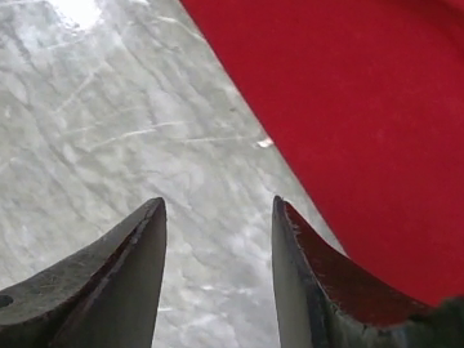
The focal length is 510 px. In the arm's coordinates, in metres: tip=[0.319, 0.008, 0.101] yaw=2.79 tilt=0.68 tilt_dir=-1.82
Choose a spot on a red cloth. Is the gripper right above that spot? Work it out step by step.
Red cloth: pixel (414, 9)
Where the gripper would land: (242, 151)
Offset right in the image ≈ 0.074 m
Offset up in the image ≈ 0.063 m
Image right, in the arm's axes = (cos(yaw), sin(yaw)) = (cos(2.79), sin(2.79)) = (-0.939, 0.344)
Image up, in the arm's axes = (-sin(yaw), cos(yaw)) = (-0.344, -0.939)
Move = offset right × image right + offset up × image up = 0.074 × (-0.939, 0.344) + 0.063 × (-0.344, -0.939) = (-0.091, -0.034) m
Target = tip + move = (0.319, 0.008) + (-0.091, -0.034) = (0.228, -0.026) m
Distance to move = √((-0.091)² + (-0.034)²) = 0.097 m
Lined up (within 0.02 m)? 0.097 ≥ 0.02, so no
